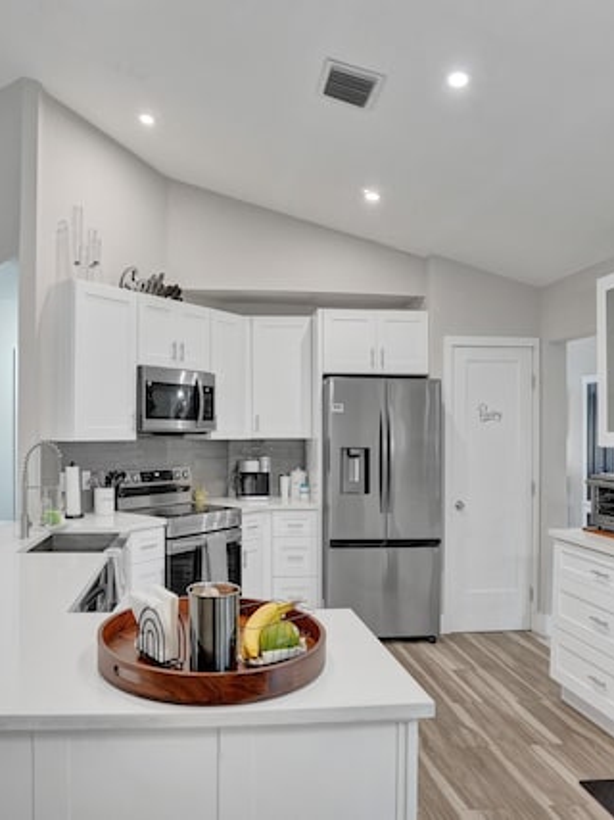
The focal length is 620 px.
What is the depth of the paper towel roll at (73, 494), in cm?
353.3
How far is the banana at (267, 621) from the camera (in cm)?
130.2
